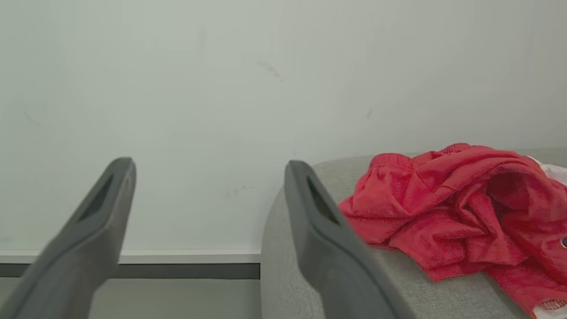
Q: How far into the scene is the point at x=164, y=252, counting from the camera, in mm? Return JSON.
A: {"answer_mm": 750}
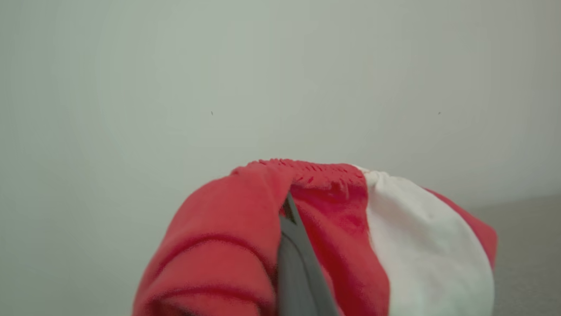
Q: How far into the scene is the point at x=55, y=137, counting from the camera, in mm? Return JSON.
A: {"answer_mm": 550}
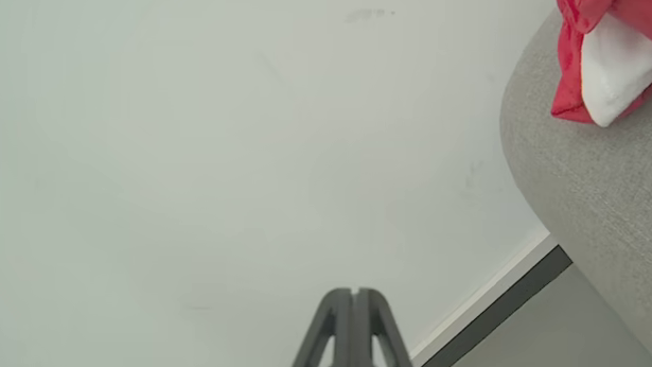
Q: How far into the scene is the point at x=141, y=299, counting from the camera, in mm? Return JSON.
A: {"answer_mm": 696}
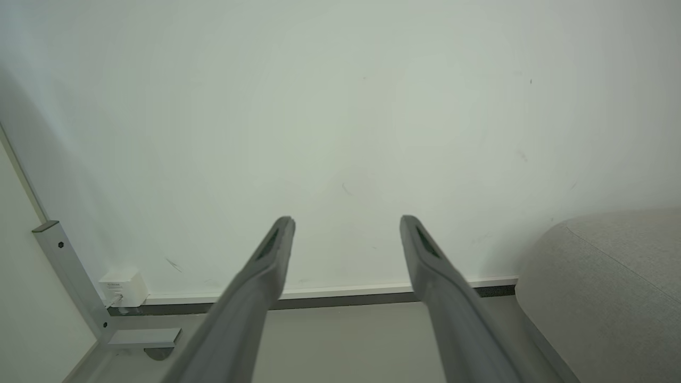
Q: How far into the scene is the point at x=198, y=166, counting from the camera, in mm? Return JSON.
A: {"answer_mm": 591}
